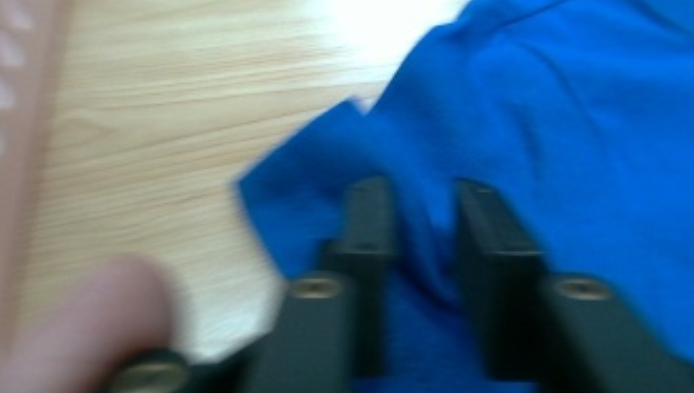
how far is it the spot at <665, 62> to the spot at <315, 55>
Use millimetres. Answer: 112mm
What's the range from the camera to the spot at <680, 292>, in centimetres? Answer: 8.9cm from the camera.
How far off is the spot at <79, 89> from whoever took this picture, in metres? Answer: It's 0.147m away.
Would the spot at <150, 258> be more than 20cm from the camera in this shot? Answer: No
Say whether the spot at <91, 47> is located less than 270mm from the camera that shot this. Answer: Yes
